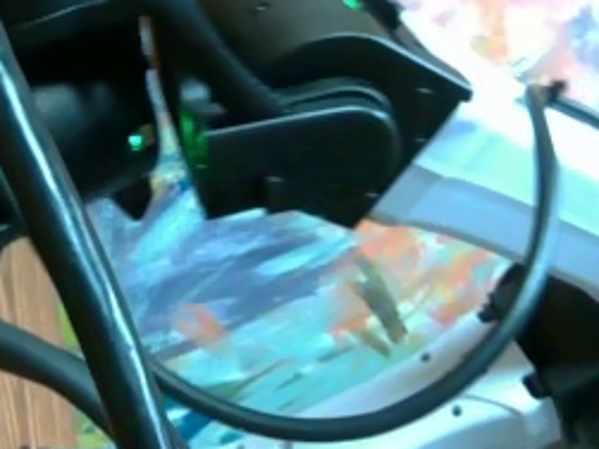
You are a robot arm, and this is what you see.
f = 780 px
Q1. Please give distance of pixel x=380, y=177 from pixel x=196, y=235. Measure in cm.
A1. That's roughly 85.1 cm.

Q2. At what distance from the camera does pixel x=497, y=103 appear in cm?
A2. The depth is 26.5 cm.

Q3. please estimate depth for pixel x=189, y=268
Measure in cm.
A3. Roughly 110.5 cm.

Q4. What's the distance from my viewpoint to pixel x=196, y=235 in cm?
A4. 106.9 cm or so.

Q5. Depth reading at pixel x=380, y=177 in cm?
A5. Its depth is about 23.5 cm.

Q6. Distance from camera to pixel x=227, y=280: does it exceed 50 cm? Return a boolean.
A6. true

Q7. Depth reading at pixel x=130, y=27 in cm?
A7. 20.4 cm or so.

